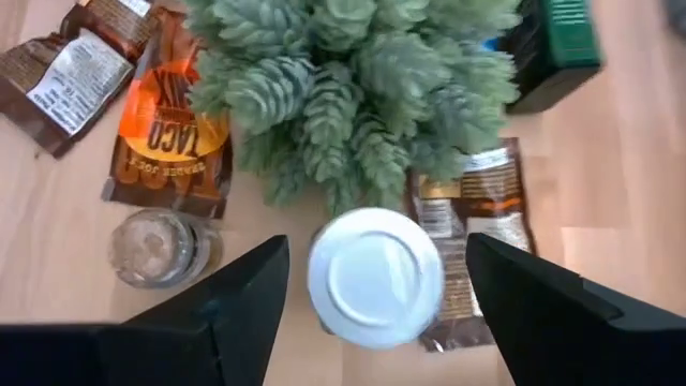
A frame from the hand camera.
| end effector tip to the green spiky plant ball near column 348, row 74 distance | 6.3 cm |
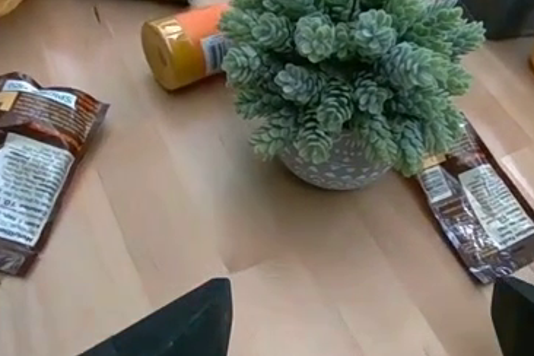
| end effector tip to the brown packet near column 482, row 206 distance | 25.7 cm |
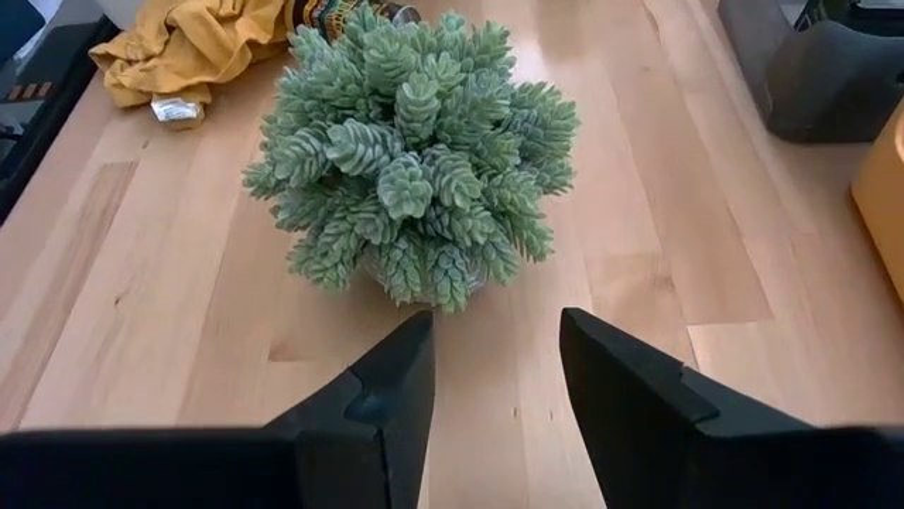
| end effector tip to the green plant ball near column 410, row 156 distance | 8.9 cm |
